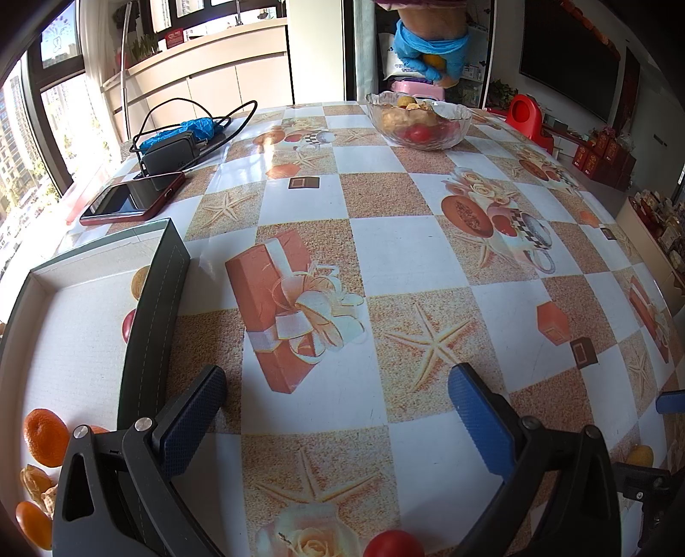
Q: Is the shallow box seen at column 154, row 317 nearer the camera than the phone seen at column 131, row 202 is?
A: yes
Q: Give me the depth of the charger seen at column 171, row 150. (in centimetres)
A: 22.1
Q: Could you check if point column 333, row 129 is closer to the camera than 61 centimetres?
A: yes
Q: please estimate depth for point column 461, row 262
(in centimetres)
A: 14.6
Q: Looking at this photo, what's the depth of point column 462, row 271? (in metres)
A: 0.143
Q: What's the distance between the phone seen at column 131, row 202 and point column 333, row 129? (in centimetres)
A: 24.7
